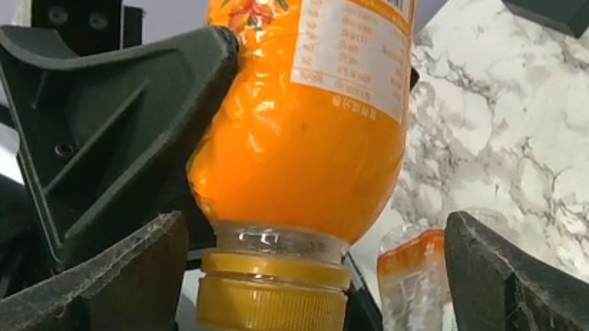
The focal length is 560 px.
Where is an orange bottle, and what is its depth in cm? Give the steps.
Position in the image: (294, 168)
Edge pixels: (219, 111), (404, 133)
Size in the image = sqrt((404 - 219)^2 + (133 - 111)^2) = 186 px
True size: about 4.7 cm
Distance from the camera = focal length * true size / size in the image = 560 * 4.7 / 186 = 14.2 cm
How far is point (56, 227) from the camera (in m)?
0.160
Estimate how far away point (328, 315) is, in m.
0.133
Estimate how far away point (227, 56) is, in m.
0.133
